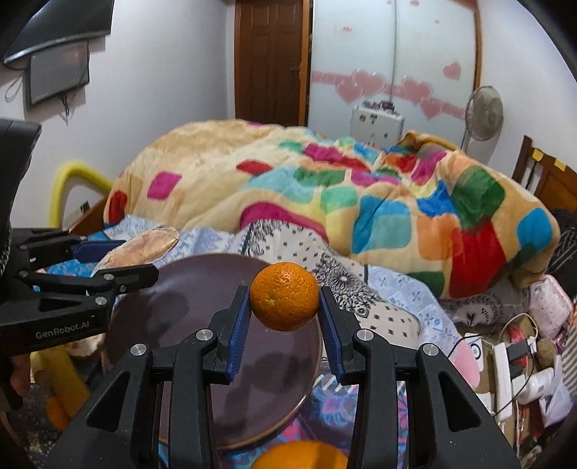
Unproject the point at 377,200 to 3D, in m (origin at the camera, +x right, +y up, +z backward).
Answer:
(0.196, 0.081, -0.424)

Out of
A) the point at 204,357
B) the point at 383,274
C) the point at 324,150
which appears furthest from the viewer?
the point at 324,150

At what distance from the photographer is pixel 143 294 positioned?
19.1cm

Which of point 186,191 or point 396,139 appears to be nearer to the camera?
point 186,191

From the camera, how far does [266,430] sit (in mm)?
100

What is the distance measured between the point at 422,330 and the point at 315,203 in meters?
0.307

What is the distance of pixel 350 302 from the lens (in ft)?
0.696

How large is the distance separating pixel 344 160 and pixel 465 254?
52.5 centimetres

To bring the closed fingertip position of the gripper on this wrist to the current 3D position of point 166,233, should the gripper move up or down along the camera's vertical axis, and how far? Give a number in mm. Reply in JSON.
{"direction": "up", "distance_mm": 42}

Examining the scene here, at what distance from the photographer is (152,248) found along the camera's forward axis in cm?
15.2

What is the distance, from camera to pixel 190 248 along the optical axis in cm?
36.1

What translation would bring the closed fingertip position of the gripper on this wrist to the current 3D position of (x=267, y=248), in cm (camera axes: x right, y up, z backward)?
(-2.2, 2.4, -18.3)

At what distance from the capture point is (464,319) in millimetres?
337

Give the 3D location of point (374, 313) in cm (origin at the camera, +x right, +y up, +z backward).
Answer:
(9.0, -7.2, -19.6)

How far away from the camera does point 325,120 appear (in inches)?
65.41

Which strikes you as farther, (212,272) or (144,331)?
(212,272)

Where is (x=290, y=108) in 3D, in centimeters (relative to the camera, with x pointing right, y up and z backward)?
(9.4, 143.4, -214.4)

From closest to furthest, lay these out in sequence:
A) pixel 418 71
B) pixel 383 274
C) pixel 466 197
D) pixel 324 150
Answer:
1. pixel 383 274
2. pixel 466 197
3. pixel 324 150
4. pixel 418 71

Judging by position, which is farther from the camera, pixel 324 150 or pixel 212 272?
pixel 324 150

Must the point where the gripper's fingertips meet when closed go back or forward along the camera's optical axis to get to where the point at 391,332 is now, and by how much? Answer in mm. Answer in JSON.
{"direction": "forward", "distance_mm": 47}

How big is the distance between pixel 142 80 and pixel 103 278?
169.9 centimetres

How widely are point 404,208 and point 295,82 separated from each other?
87.85 inches

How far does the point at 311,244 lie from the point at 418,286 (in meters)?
0.208

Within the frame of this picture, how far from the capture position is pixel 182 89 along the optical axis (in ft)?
4.814

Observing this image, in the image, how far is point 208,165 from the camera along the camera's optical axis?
523 mm

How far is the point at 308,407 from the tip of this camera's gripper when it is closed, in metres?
0.090

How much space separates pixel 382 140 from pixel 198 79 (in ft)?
5.700
